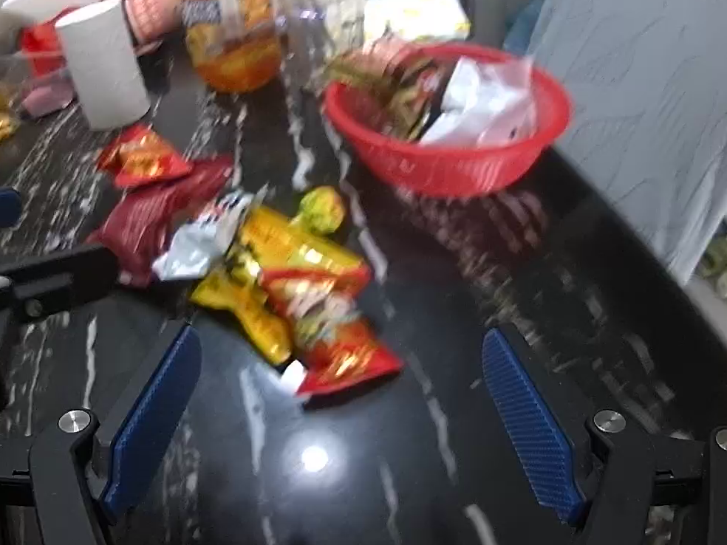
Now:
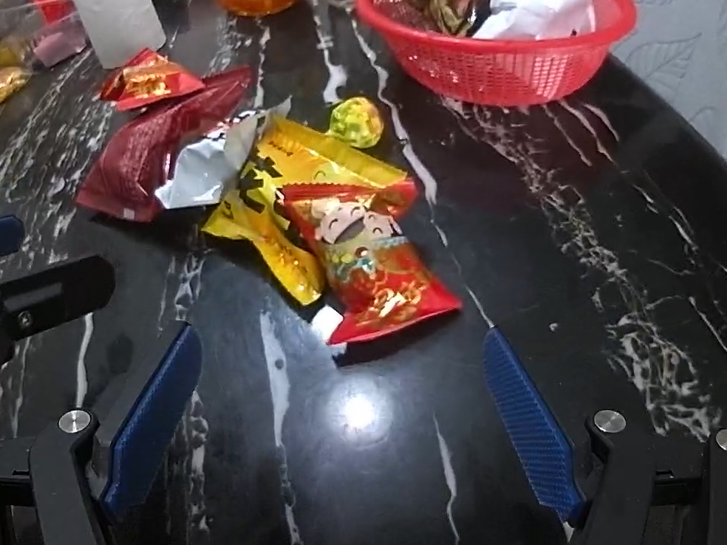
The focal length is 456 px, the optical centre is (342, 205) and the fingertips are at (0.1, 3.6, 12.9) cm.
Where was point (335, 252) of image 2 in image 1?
[303, 325]
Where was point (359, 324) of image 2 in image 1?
[320, 379]
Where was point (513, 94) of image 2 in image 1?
[456, 187]
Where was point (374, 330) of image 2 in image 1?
[333, 384]
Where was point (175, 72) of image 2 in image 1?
[166, 154]
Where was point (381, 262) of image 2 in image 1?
[338, 333]
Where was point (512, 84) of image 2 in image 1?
[455, 178]
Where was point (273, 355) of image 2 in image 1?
[251, 402]
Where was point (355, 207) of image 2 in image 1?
[319, 291]
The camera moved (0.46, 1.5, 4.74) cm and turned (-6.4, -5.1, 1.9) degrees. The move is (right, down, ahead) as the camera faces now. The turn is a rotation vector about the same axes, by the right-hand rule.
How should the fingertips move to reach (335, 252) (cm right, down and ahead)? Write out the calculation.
In image 1: (303, 325)
Lens distortion: too large to triangulate
Depth ~ 16.3 cm
Right of the camera = (x - centre x) * depth / focal length = (335 - 342) * 16.3 / 456 = -0.3 cm
Down from the camera = (y - centre y) * depth / focal length = (252 - 205) * 16.3 / 456 = 1.7 cm
From the fingertips = (right, down, depth) - fingertips = (-0.3, 1.7, 16.3) - (0.1, 3.6, 12.9) = (-0.4, -1.9, 3.4) cm
Would the fingertips close on that exact spot? no
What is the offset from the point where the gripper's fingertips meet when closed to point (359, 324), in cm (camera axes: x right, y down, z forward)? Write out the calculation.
In image 1: (320, 379)
Lens distortion: small
Corrected for the turn = (320, 379) rotated by (6.4, 5.1, -1.9) degrees = (365, 323)
Shift in x = 365 - 359 = 6 px, too small to triangulate
Depth ~ 15.9 cm
Right of the camera = (x - centre x) * depth / focal length = (359 - 342) * 15.9 / 456 = 0.6 cm
Down from the camera = (y - centre y) * depth / focal length = (324 - 205) * 15.9 / 456 = 4.1 cm
From the fingertips = (right, down, depth) - fingertips = (0.6, 4.1, 15.9) - (0.1, 3.6, 12.9) = (0.5, 0.5, 3.0) cm
Would the fingertips close on that exact spot? no
